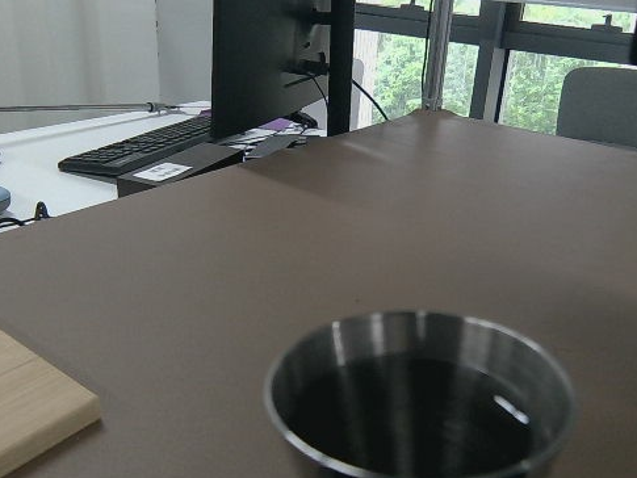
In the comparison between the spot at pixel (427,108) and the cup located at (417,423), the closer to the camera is the cup located at (417,423).
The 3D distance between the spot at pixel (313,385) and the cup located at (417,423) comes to 23 mm.
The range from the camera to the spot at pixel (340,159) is 924 mm.
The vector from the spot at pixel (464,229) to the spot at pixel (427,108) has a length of 649 mm.
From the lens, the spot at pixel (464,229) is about 701 mm away.
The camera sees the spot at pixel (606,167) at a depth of 973 mm.
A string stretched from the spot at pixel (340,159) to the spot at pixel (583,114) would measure 1491 mm.
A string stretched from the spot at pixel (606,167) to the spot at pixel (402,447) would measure 985 mm.
